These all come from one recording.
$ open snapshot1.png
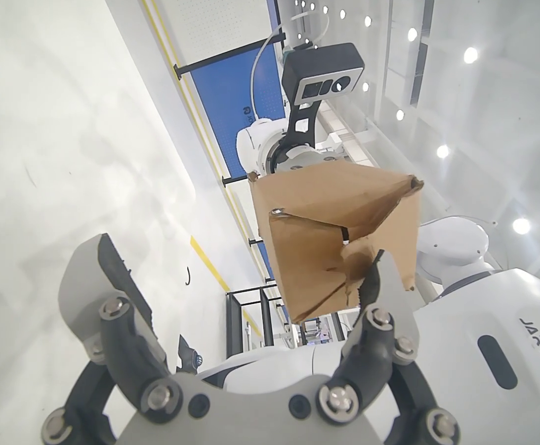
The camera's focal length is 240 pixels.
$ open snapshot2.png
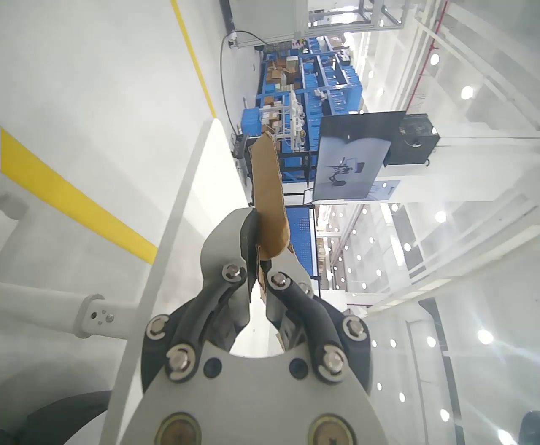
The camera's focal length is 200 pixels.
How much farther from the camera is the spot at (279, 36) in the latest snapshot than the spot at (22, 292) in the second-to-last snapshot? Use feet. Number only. 7.2
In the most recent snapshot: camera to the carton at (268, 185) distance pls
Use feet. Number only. 0.4
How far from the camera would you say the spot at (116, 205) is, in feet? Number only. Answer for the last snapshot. 2.7
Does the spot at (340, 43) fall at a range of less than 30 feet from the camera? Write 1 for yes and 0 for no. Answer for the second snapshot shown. 1
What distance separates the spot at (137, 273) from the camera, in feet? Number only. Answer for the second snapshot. 3.0
